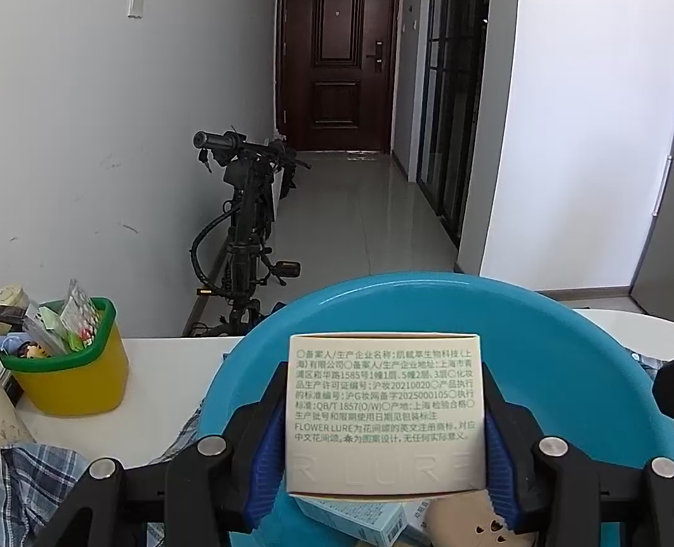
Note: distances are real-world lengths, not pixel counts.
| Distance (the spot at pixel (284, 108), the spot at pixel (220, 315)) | 2.80 meters. |
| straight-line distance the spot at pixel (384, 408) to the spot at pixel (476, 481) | 0.03 meters. |
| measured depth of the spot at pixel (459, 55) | 2.05 meters. |
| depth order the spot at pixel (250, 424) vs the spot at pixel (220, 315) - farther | The spot at pixel (220, 315). |
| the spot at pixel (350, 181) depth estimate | 3.26 meters. |
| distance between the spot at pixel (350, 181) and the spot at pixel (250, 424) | 3.28 meters. |
